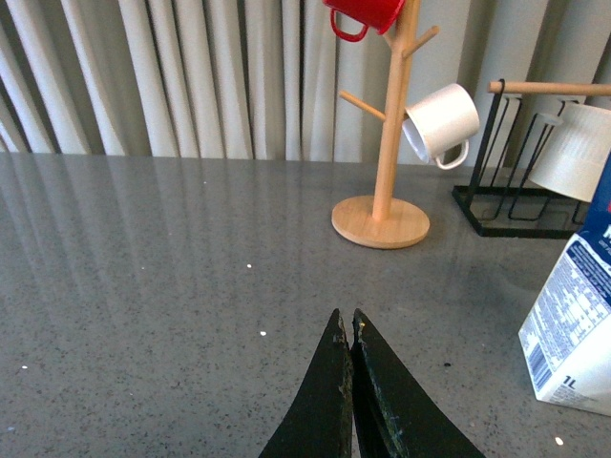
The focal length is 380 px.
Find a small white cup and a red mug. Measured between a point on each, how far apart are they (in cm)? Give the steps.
Small white cup: at (441, 122), depth ≈ 41.8 cm
Red mug: at (368, 13), depth ≈ 35.4 cm
Difference in the image plane ≈ 12.3 cm
Depth difference = 41.8 − 35.4 = 6.4 cm
Straight-line distance = √(difference in the image plane² + depth difference²) = √(12.3² + 6.4²) = 13.9 cm
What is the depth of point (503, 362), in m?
0.316
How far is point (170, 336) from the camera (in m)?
0.328
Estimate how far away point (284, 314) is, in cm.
35.7
